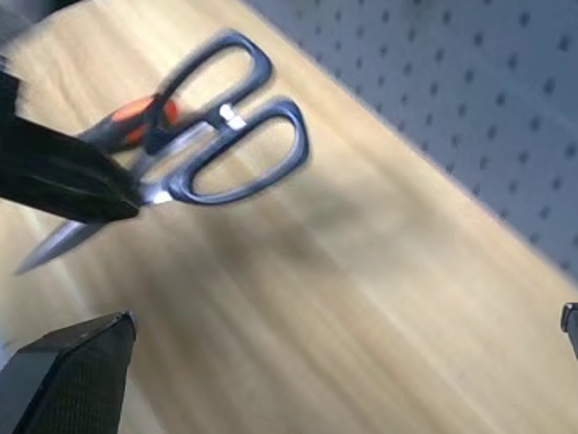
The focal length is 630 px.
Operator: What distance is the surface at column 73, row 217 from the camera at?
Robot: 12.3 in
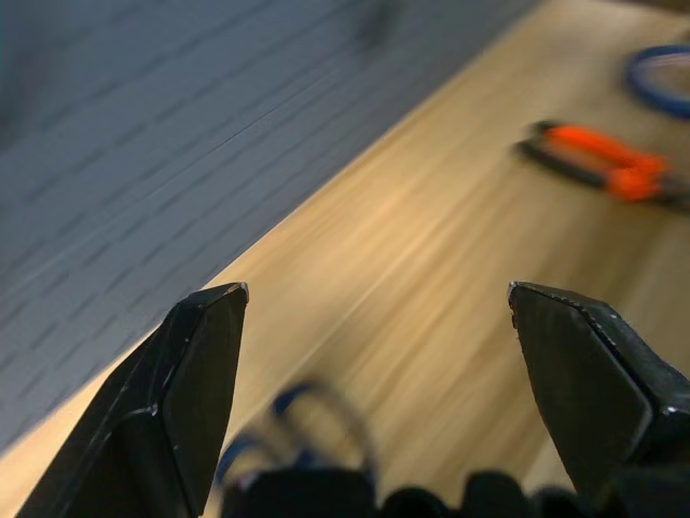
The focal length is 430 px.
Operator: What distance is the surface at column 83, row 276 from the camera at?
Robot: 9.2 in
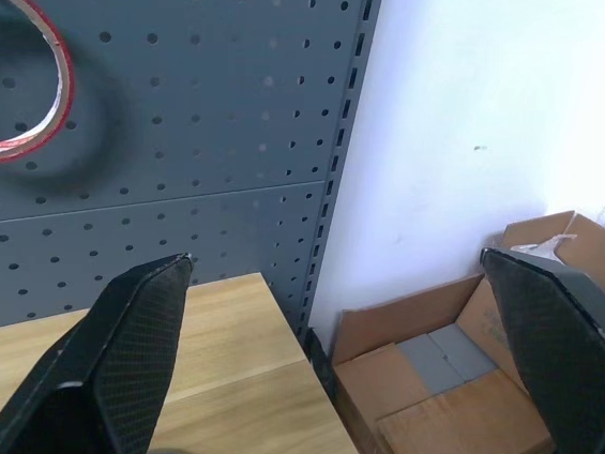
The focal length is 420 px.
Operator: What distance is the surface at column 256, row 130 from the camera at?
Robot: 12.2 in
